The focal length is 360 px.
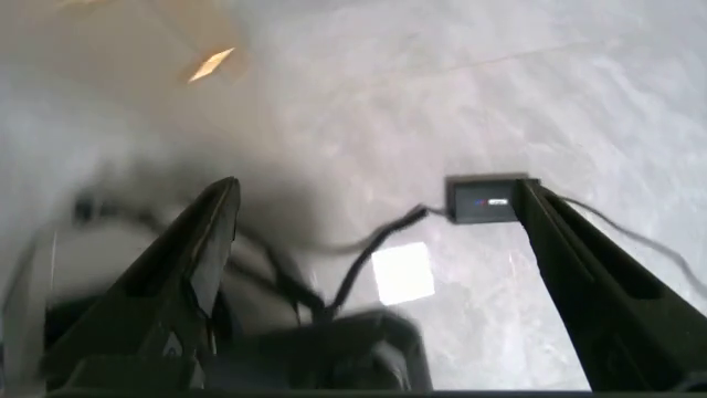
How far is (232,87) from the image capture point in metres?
0.78

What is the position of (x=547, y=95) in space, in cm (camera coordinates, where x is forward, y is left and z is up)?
(79.8, -43.3, 22.8)

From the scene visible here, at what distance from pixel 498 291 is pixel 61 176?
98.5cm

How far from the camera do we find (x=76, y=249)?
0.78 meters

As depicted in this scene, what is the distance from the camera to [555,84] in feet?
2.62

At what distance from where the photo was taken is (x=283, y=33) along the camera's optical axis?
77.5 centimetres

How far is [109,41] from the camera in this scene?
0.77 m

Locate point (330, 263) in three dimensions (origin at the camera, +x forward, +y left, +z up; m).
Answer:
(0.795, 0.047, -0.143)

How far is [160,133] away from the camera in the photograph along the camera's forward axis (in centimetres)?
77.4

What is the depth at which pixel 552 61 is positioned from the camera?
2.623 feet

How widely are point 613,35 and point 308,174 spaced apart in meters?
0.74

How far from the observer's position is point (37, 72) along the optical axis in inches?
30.08

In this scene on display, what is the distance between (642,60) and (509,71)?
30.0cm

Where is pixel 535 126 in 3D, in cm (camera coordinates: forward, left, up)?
(80.3, -40.7, 16.0)

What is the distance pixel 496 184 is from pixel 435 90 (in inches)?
9.68

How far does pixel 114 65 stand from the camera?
0.77 metres

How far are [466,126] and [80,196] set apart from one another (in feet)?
2.81

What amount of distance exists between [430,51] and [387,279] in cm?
51.5
